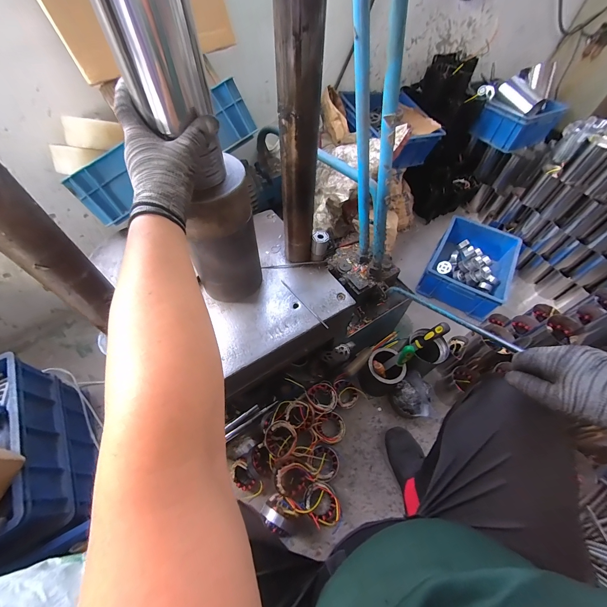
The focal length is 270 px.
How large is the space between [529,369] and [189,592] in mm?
427

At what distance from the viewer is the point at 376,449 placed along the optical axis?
83.0cm

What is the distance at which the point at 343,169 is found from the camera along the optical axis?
67.7 centimetres

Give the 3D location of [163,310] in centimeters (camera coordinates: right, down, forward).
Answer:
(-11.5, 0.5, 22.1)

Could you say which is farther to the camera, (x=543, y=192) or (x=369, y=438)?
(x=543, y=192)

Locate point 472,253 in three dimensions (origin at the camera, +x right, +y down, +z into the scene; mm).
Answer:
(699, -208, 1116)

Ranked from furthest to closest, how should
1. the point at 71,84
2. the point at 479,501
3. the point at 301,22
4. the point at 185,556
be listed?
the point at 71,84 > the point at 479,501 > the point at 301,22 > the point at 185,556

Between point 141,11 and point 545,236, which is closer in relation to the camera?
point 141,11

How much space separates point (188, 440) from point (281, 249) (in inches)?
21.47

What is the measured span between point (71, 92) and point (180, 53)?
62.8 cm

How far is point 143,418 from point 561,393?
437 mm

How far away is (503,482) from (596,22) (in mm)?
2700

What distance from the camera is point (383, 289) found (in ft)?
2.430

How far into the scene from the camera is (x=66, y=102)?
0.678 metres

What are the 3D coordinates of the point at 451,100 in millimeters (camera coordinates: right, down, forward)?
(629, -864, 1149)

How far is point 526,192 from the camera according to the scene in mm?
1143

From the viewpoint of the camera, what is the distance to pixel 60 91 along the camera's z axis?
2.157 feet

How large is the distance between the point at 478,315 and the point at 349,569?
1.018 metres

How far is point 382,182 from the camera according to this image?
55.1 centimetres

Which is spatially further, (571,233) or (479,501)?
(571,233)

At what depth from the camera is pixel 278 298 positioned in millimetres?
596

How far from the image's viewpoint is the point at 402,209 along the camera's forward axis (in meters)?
1.335

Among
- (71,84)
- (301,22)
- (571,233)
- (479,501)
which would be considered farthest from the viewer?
(571,233)
